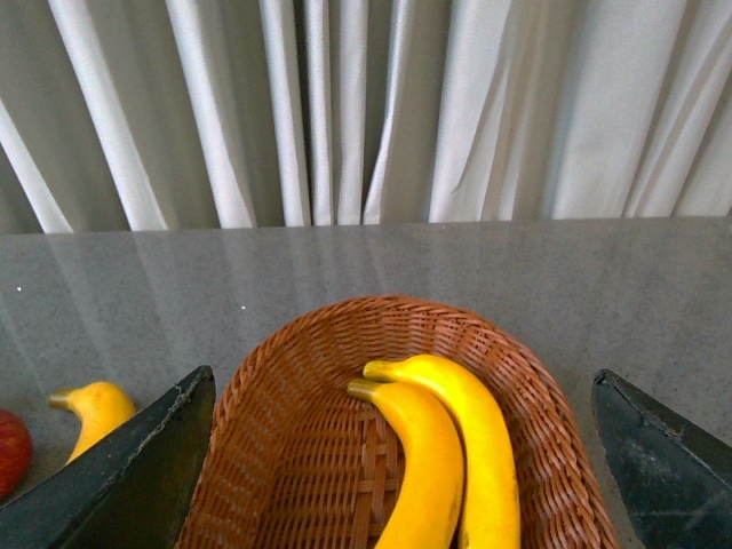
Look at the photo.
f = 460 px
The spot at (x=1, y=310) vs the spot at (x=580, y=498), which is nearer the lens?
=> The spot at (x=580, y=498).
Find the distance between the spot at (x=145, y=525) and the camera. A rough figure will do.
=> 74 mm.
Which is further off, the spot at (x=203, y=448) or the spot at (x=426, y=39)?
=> The spot at (x=426, y=39).
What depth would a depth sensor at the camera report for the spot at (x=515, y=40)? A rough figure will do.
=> 518 mm.
